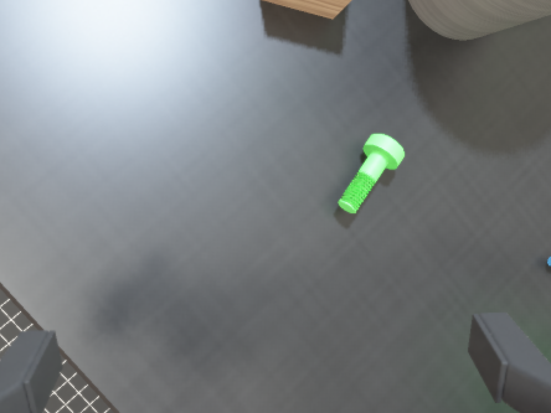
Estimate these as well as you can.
1. Estimate the distance from the camera to the bolt near x=371, y=168. No need to be exact. Reply in plain English.
That's 280mm.
2. Length of the straight line joining the bolt near x=371, y=168 and the spot at pixel x=20, y=263? No need to be exact. Reply in plain English.
Close to 161mm.
3. What distance is the spot at pixel x=20, y=263 from the camera at? No need to be exact. Reply in plain English.
That's 244mm.
4. Which is closer to the camera if you compare the spot at pixel x=305, y=10 and the spot at pixel x=72, y=197? Reply in plain English.
The spot at pixel x=72, y=197, I think.
5. Report the depth value at the spot at pixel x=8, y=189. No need to be exact. Reply in plain English.
Roughly 245mm.
6. So how far away from us is the spot at pixel x=192, y=283 in this picture? No need to be exact. Reply in plain English.
Roughly 264mm.
